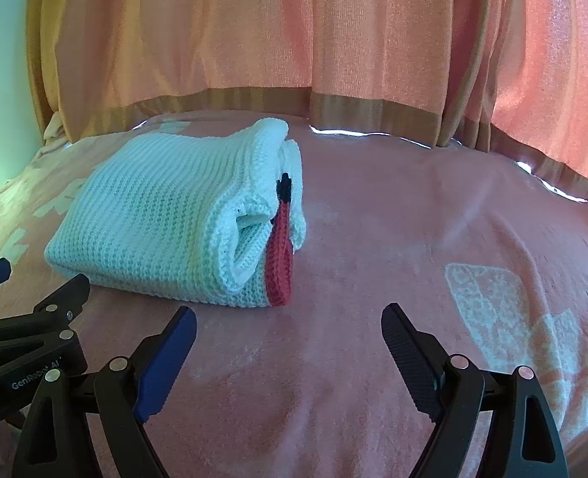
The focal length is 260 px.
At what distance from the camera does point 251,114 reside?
0.526 metres

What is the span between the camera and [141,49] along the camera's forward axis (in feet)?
1.226

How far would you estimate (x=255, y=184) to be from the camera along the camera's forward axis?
18.4 cm

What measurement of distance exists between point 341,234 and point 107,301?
0.245 m

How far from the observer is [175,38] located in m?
0.380

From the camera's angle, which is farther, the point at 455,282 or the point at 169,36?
the point at 169,36

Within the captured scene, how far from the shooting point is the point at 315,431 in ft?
0.437

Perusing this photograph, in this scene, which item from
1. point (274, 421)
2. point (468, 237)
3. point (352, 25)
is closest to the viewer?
point (274, 421)

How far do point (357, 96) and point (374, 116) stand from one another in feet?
0.184

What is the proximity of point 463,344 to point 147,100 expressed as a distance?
69.2 cm

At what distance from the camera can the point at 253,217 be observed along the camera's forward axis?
0.182 meters

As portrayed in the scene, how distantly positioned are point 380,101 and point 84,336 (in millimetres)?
566

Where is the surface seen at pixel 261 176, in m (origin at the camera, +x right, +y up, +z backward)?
(-0.024, 0.048, -0.195)

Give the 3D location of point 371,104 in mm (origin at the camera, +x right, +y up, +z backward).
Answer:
(149, 255, -436)

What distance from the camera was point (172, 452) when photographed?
115mm

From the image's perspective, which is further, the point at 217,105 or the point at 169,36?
the point at 217,105

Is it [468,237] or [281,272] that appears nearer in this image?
[281,272]

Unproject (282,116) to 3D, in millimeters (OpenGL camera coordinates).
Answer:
(-24, 262, -519)

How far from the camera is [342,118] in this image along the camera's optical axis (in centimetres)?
45.8

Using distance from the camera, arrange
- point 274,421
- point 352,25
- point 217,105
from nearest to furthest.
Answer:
point 274,421, point 352,25, point 217,105

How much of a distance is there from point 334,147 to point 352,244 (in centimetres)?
23.0

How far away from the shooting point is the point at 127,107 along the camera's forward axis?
46.6 cm
